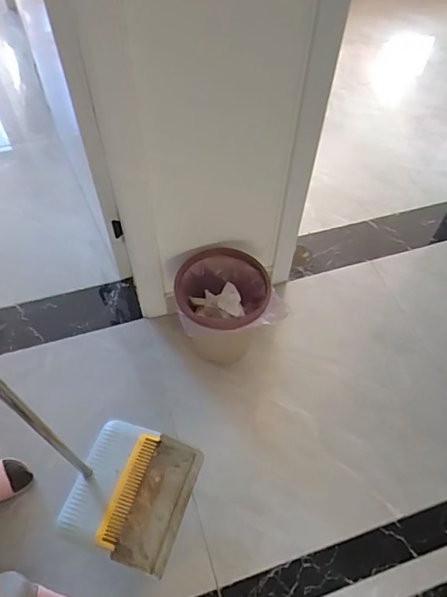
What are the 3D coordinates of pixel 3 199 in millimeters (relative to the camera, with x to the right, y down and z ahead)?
(-910, -410, 1908)

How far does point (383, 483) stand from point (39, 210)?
1590mm

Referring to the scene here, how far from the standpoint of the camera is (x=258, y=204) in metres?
1.385

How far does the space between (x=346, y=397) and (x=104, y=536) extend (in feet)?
2.479

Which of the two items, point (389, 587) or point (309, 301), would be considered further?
point (309, 301)

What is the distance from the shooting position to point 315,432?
1.263 meters

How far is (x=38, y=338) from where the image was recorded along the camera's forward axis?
4.626ft

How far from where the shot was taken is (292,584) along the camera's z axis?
1.061m

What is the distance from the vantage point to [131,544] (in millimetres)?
1006

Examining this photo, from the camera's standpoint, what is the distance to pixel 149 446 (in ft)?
3.420

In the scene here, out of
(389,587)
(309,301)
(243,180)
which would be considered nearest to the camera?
(389,587)

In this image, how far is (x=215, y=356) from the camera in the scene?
1.384 m

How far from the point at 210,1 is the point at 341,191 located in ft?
3.684

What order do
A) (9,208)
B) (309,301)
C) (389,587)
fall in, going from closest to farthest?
(389,587) < (309,301) < (9,208)

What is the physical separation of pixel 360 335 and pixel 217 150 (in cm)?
73.3

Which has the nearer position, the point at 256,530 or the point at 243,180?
the point at 256,530

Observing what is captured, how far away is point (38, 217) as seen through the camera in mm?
1857

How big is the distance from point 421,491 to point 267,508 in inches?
15.97

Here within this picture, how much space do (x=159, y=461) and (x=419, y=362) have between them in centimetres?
88.6

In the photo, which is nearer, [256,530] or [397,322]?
[256,530]

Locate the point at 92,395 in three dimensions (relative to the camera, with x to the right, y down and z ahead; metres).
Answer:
(-0.377, 0.280, 1.322)

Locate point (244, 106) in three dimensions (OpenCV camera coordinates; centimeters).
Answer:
(5.3, -47.8, 114.8)

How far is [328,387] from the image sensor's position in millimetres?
1352
